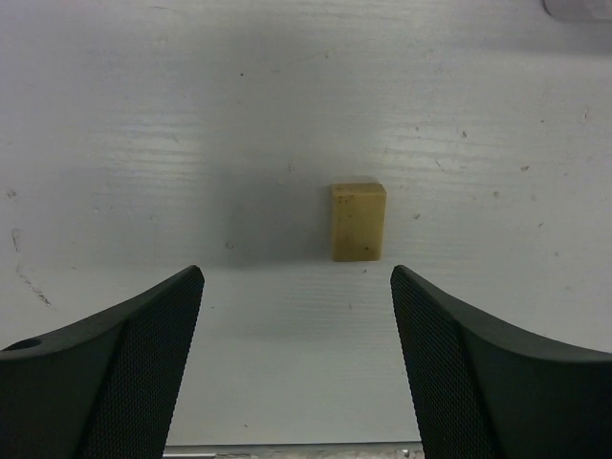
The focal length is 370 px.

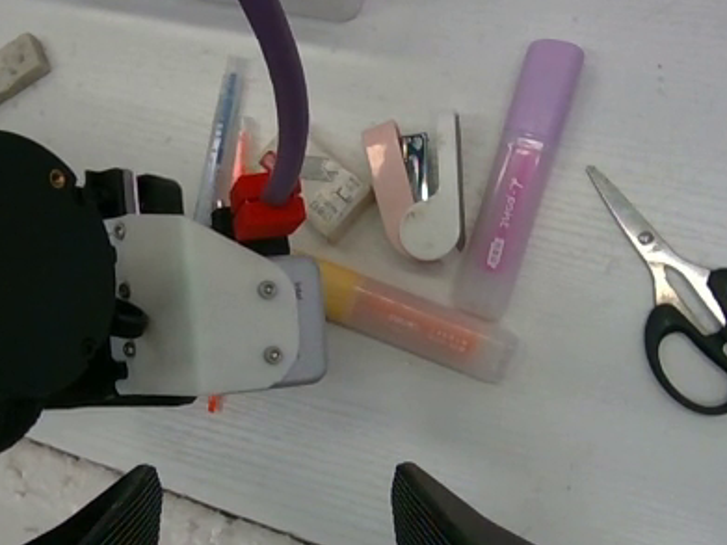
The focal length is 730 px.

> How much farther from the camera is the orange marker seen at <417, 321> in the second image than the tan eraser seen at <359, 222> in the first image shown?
16.5 cm
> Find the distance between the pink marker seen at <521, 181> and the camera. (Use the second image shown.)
30.6 cm
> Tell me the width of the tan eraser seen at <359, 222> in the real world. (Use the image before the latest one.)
2.2 cm
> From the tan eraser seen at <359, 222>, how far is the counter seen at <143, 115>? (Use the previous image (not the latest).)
9.5 cm
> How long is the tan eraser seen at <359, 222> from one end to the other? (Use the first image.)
3.4 cm
